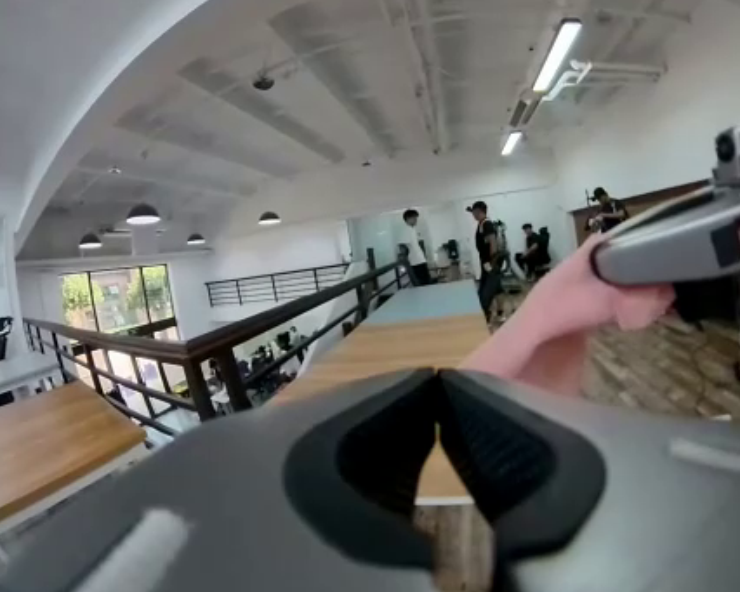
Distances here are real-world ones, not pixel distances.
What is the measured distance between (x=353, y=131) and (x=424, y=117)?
1.64 m

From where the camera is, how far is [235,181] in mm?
6392

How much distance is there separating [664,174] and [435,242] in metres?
4.96

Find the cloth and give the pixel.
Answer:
[555,327]

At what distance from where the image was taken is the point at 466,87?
10.004ft

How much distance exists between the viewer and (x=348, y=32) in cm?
207.8

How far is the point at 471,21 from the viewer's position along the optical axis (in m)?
1.69

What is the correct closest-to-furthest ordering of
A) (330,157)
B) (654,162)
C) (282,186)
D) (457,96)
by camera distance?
(654,162) < (457,96) < (330,157) < (282,186)

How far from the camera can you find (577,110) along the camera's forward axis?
2976 millimetres

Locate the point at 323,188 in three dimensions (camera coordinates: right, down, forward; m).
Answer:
(-1.311, -2.805, 6.671)

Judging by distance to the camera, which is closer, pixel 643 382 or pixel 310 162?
pixel 643 382

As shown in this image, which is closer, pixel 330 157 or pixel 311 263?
pixel 330 157

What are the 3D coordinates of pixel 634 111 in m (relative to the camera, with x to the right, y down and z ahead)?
(3.616, -2.437, 1.852)

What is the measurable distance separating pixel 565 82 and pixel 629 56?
1.10 metres

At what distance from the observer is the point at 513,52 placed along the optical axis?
206.6 cm

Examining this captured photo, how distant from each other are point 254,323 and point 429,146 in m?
6.21

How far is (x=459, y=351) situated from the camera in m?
1.08

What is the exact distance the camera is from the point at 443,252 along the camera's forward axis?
6229 mm
